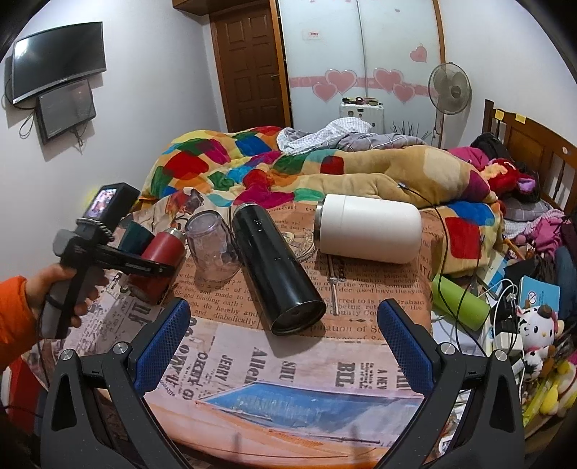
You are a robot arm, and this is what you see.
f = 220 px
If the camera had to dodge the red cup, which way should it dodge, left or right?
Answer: right
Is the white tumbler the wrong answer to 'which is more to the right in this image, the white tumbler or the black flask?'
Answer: no
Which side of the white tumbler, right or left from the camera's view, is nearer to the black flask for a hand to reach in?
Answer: left
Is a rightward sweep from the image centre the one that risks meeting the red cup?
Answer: no
